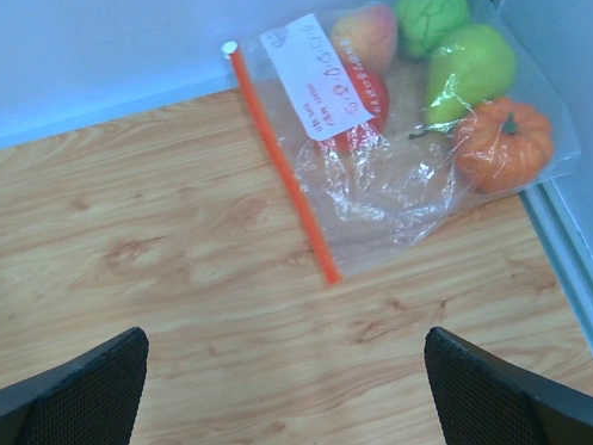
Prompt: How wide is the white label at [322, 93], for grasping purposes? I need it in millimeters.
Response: Maybe 52 mm.

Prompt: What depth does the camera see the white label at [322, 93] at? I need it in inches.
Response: It's about 15.3 in away.

